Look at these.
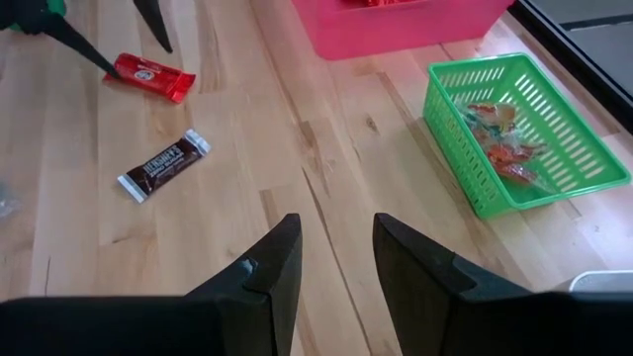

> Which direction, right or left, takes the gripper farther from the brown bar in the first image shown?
Right
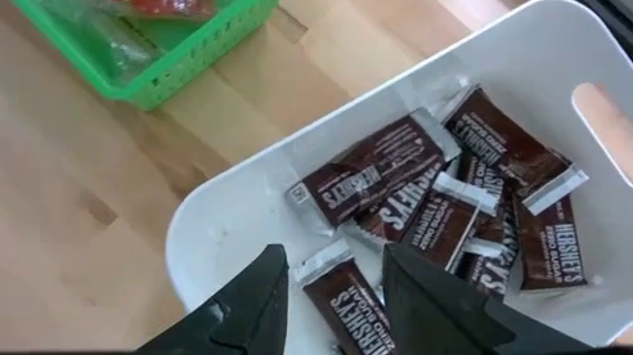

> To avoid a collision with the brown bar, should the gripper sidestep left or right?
Left
